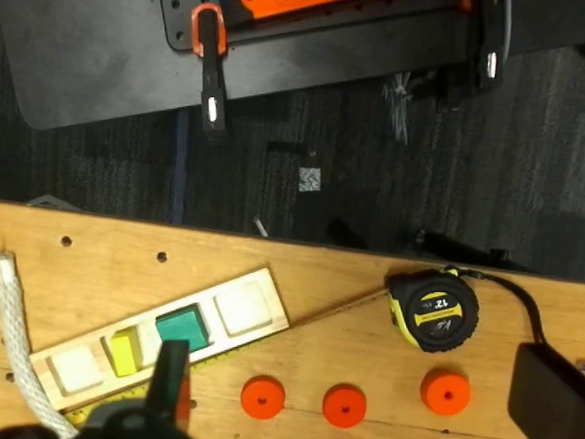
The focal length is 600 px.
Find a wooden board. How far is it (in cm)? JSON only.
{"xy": [57, 362], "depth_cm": 51.0}
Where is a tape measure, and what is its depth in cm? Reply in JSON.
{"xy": [433, 301], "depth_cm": 46.0}
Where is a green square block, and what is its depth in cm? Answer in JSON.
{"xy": [181, 325], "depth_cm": 48.4}
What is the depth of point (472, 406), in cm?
51.5
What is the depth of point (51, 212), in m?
0.49
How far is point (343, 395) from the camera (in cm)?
50.7
